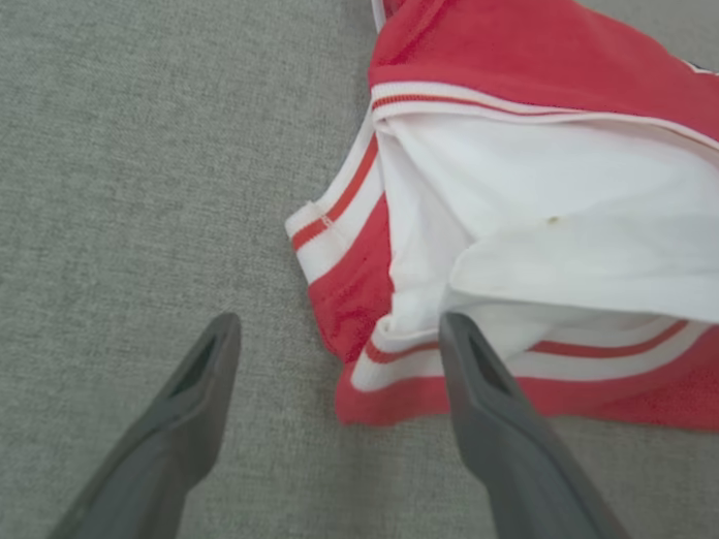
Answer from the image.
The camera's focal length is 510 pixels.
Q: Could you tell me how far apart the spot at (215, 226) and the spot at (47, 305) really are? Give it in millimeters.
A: around 44 mm
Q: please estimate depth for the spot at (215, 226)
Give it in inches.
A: around 5.1 in
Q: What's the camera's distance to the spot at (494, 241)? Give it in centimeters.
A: around 12.0 cm
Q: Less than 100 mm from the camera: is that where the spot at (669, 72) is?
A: no
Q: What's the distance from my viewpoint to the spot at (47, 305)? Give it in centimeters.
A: around 10.9 cm
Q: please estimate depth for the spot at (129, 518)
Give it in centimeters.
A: around 6.0 cm
